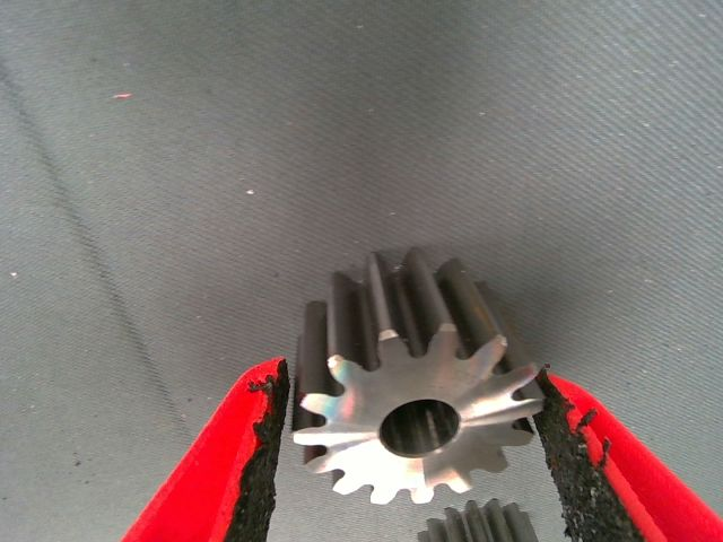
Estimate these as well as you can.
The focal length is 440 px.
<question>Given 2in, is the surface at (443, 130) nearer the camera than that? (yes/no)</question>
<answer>no</answer>
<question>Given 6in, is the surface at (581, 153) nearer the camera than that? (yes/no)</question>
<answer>yes</answer>
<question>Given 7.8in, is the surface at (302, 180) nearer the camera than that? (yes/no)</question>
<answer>yes</answer>
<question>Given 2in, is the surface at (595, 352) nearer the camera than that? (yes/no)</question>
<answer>no</answer>
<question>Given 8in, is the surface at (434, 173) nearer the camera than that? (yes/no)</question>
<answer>yes</answer>
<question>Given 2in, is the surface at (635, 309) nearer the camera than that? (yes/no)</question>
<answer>no</answer>
